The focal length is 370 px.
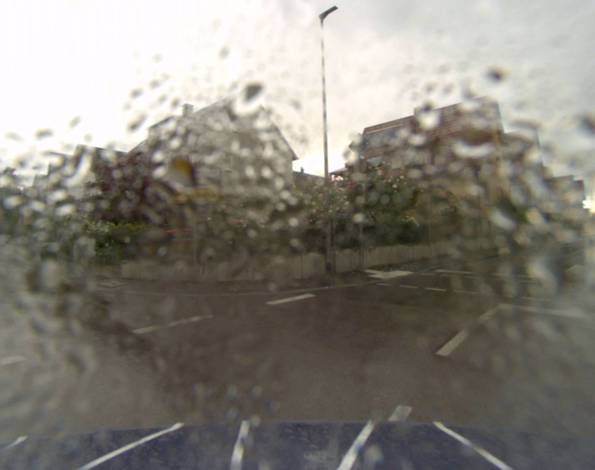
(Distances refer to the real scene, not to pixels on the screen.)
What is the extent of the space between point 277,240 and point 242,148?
14.6 metres

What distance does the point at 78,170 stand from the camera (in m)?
35.4

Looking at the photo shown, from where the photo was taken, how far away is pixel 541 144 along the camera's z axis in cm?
3917

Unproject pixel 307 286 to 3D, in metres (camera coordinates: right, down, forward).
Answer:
(0.22, 1.49, 10.88)

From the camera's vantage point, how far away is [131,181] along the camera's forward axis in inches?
682

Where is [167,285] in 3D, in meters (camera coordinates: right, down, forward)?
(-3.73, 1.44, 10.24)

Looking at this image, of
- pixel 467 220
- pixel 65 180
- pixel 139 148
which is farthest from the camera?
pixel 65 180

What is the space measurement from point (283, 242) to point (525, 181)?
3152 cm

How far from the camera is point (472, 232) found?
76.8ft

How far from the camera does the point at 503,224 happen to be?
92.7 feet

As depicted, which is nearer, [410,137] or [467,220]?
[467,220]

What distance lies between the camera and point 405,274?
13454 millimetres

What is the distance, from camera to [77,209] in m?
17.5

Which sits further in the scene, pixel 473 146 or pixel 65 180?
pixel 65 180

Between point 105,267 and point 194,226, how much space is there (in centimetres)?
509

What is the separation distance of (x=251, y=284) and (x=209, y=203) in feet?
8.23

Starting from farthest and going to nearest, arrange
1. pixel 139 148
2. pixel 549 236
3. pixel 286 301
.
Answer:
pixel 549 236, pixel 139 148, pixel 286 301

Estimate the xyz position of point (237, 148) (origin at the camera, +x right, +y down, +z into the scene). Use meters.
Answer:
(-4.11, -5.70, 24.32)

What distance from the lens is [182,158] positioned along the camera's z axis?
24036 millimetres

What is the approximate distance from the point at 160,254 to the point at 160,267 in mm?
604

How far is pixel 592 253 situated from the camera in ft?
188

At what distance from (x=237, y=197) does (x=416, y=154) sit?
13519 mm

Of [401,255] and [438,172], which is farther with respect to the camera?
[438,172]
